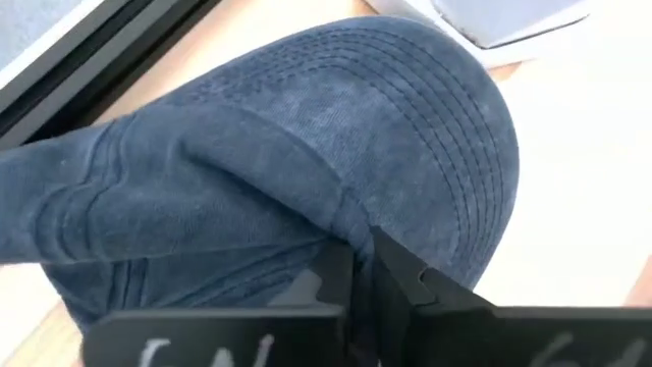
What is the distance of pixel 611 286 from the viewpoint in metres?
0.157

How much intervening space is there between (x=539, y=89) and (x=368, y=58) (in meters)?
0.109

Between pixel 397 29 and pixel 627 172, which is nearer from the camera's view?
pixel 397 29

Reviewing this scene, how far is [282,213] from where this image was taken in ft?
0.305

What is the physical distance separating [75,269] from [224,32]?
0.106 meters

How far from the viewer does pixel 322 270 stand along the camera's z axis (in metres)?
0.074

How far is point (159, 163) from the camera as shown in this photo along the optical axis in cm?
9.6

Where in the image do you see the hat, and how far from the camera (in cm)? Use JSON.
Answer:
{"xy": [307, 133], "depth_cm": 9.0}

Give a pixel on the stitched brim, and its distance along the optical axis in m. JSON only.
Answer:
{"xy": [449, 153], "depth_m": 0.103}

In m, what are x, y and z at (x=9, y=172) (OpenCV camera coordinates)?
(-0.094, -0.004, 0.097)

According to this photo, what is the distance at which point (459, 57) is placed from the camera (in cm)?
10.5

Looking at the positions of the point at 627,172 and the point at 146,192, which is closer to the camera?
the point at 146,192

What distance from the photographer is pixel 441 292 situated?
6.3 cm

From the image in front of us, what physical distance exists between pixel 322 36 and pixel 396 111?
3.6 cm

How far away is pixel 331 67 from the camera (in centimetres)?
10.0

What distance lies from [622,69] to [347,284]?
0.196 meters

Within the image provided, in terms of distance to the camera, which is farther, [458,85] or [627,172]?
[627,172]

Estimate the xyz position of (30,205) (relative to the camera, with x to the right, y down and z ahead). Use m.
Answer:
(-0.089, 0.006, 0.097)

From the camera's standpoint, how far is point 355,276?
0.087 metres
